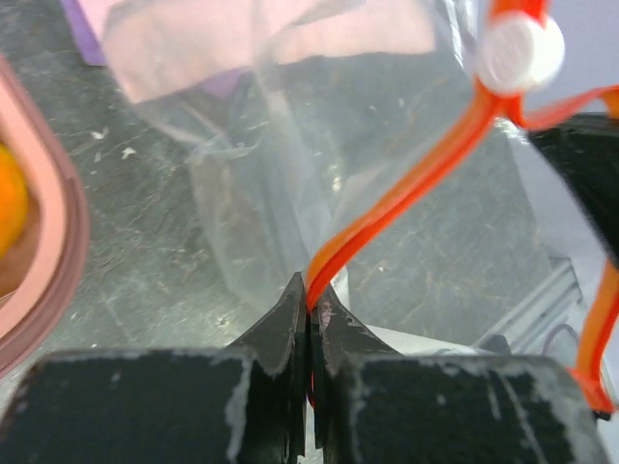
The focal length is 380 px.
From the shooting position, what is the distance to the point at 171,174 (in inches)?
12.73

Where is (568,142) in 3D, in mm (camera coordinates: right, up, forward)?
(113, 40, 166)

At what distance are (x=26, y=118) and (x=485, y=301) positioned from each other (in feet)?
1.687

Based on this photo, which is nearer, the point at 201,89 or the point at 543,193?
the point at 201,89

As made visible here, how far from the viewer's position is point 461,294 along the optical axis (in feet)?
1.584

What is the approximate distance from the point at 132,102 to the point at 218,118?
72mm

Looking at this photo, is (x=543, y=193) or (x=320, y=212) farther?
(x=543, y=193)

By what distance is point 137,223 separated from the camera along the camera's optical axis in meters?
0.307

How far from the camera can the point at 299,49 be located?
383 millimetres

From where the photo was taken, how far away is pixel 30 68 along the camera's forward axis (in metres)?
0.280

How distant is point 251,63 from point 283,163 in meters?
0.098

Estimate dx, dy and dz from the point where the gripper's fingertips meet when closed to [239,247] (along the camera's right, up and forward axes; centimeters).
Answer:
(-6.7, 0.4, 19.8)

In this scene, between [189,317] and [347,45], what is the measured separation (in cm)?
33.0

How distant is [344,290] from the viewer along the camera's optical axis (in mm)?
398

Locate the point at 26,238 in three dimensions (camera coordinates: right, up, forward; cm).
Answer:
(-20.0, -0.5, 25.8)

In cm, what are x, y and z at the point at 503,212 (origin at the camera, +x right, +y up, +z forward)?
(27.0, 2.8, 53.9)

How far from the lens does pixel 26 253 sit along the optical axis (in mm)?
261

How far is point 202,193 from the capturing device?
13.17 inches

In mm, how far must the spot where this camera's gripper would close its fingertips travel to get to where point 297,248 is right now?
227

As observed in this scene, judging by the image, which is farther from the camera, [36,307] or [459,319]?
[459,319]

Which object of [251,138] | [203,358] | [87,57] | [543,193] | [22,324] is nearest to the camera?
[203,358]

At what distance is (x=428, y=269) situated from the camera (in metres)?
0.459

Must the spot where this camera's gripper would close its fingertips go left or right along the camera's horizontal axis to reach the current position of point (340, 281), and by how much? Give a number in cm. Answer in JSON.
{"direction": "right", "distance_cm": 2.9}

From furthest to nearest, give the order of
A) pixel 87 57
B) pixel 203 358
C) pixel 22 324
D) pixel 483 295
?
1. pixel 483 295
2. pixel 87 57
3. pixel 22 324
4. pixel 203 358

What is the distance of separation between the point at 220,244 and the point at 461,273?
31.4 cm

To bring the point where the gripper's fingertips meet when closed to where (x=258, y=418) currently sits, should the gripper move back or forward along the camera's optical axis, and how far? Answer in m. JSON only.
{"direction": "back", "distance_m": 0.109}

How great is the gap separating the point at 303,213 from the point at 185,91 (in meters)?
0.156
